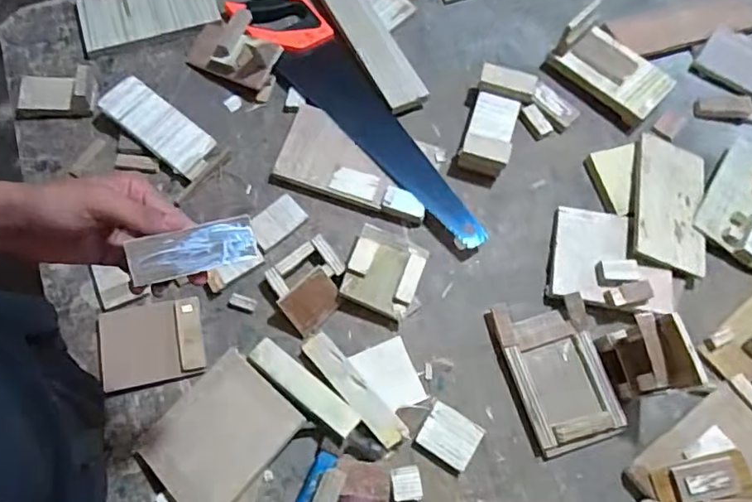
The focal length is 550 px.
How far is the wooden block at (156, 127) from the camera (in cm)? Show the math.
Edge pixels: (107, 91), (202, 167)
Real size ≈ 17.2 cm
Size in the image = √((202 − 107)² + (167 − 91)²) = 122 px
Depth = focal length × real size / size in the image = 550 × 17.2 / 122 = 77.5 cm
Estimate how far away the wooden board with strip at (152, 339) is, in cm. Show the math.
Edge pixels: (98, 354), (203, 336)
Real size ≈ 13.2 cm
Size in the image = √((203 − 98)² + (354 − 336)²) = 107 px
Depth = focal length × real size / size in the image = 550 × 13.2 / 107 = 67.9 cm
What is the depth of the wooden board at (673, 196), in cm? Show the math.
Edge pixels: (670, 142), (670, 267)
Real size ≈ 16.9 cm
Size in the image = 267 − 142 = 125 px
Depth = focal length × real size / size in the image = 550 × 16.9 / 125 = 74.4 cm
